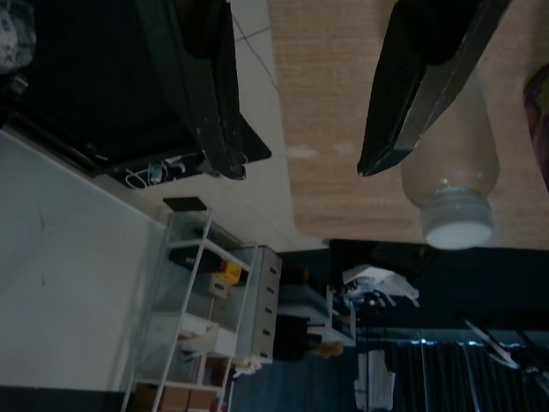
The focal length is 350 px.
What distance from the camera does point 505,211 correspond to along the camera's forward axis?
1.214ft

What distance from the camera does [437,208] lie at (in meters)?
0.16

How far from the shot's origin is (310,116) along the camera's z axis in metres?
0.28

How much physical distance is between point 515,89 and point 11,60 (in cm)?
114.1

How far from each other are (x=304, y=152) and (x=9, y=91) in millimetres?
1127

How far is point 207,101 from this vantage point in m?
0.07

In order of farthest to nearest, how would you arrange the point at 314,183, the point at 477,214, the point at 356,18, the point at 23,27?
the point at 23,27 → the point at 314,183 → the point at 356,18 → the point at 477,214

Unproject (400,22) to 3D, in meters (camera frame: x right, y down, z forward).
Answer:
(0.026, -0.038, 0.074)

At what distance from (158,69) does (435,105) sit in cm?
5.6

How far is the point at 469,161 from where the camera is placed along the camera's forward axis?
0.545 ft

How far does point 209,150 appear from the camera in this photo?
3.37 inches

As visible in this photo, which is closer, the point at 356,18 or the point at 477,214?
the point at 477,214

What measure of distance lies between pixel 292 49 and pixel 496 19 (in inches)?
6.98

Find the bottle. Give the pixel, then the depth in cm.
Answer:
(453, 168), 16.2 cm

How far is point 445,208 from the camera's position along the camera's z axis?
6.12 inches

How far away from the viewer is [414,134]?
0.262ft

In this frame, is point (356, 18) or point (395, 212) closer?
point (356, 18)

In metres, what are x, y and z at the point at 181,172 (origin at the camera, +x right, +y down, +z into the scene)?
(-0.373, -0.132, 1.394)
